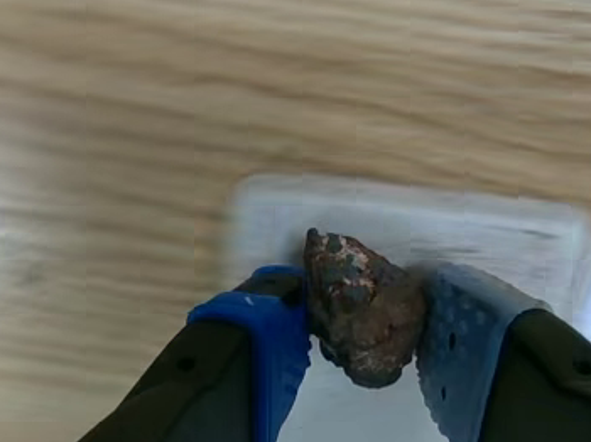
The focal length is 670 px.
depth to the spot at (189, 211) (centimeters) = 13
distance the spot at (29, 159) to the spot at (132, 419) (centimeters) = 6
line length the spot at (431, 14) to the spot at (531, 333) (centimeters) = 5
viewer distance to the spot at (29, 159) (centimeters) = 13
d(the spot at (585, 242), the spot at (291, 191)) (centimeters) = 6
